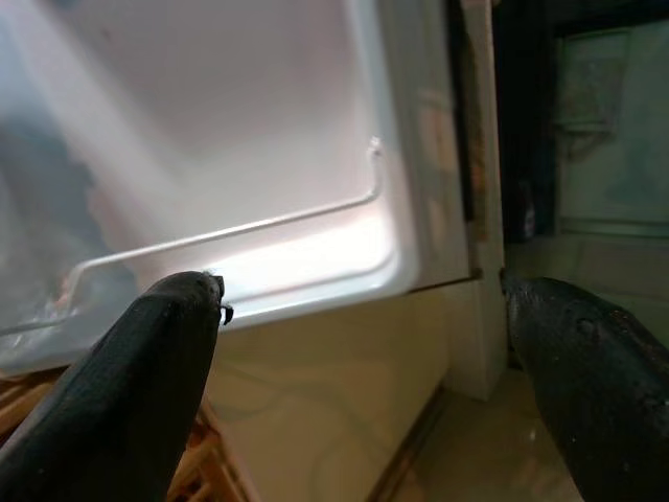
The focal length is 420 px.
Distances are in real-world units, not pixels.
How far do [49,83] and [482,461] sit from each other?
949 millimetres

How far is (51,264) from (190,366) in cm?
29.4

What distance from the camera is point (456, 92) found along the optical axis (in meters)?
0.268

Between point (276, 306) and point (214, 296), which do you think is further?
point (276, 306)

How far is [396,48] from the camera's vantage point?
0.676 feet

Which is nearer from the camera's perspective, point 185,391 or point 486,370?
point 185,391

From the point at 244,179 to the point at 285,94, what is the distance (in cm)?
6.1

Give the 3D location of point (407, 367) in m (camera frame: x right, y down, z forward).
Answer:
(0.142, 0.237, 0.831)

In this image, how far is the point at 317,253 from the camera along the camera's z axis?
10.60 inches

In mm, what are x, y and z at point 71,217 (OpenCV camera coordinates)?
(-183, -20, 295)

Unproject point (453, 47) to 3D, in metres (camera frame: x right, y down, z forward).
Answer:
(0.072, -0.121, 0.258)

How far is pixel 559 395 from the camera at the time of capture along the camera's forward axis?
3.11 inches

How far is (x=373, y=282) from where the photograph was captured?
9.76 inches

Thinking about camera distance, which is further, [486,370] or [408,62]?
[486,370]

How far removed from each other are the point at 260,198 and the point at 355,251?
75 mm

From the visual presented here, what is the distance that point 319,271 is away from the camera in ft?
0.845

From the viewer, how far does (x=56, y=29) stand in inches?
9.56

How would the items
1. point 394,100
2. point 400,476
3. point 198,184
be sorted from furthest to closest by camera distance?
point 400,476
point 198,184
point 394,100

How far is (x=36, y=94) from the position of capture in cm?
26.0

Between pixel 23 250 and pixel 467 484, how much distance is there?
0.868m

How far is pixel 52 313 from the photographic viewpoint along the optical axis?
30.3cm

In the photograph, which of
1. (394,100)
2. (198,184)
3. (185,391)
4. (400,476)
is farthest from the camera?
(400,476)

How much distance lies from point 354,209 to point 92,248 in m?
0.191
